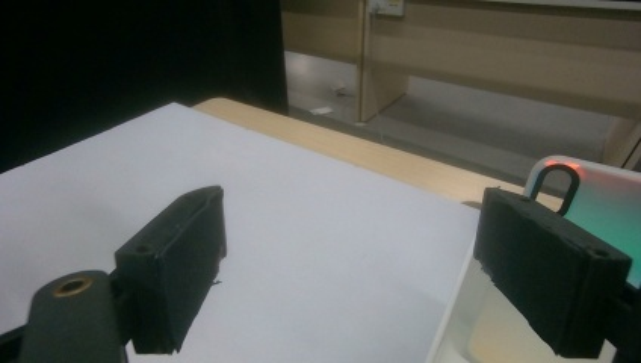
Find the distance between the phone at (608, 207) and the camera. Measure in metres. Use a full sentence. The estimated depth of the phone at (608, 207) from the camera is 0.17 m.
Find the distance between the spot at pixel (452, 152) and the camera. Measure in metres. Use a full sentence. The estimated depth of the spot at pixel (452, 152) from the camera is 1.68 m.
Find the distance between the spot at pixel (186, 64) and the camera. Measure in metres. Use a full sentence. The estimated depth of the spot at pixel (186, 64) from the camera is 1.41 m.
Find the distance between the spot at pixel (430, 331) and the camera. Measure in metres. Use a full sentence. The estimated depth of the spot at pixel (430, 331) from the camera is 0.25 m.
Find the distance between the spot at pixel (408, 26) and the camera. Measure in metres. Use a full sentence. The estimated depth of the spot at pixel (408, 26) from the camera is 1.52 m.
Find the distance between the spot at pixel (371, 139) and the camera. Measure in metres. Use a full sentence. The estimated depth of the spot at pixel (371, 139) from the camera is 1.79 m.
